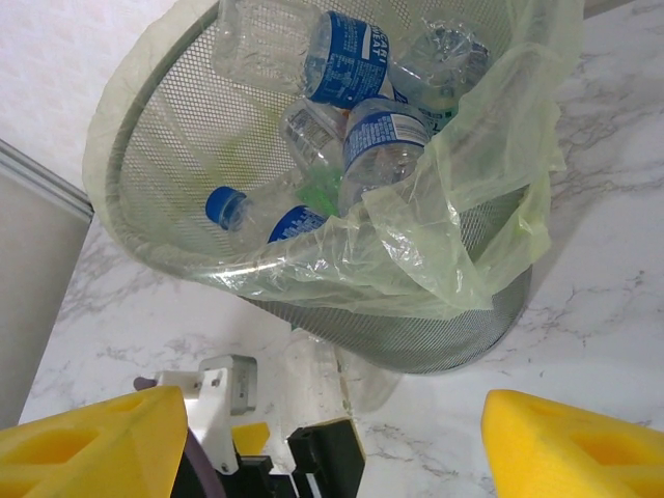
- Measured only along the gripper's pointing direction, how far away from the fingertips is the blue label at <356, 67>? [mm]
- That'd be 247 mm.
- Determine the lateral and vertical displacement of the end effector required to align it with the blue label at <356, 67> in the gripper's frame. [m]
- The gripper should go 0.014 m right and 0.070 m up.
